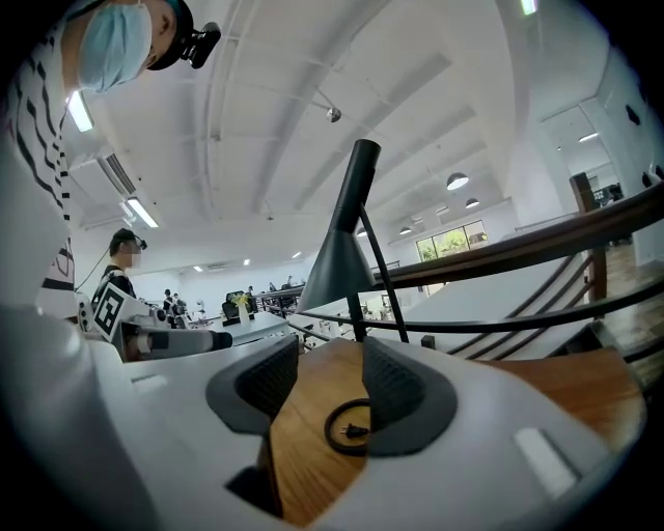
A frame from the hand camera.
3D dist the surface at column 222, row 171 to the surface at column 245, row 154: 0.6 m
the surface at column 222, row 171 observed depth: 2.7 m
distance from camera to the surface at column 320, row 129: 2.6 m
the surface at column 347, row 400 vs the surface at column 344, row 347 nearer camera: The surface at column 347, row 400
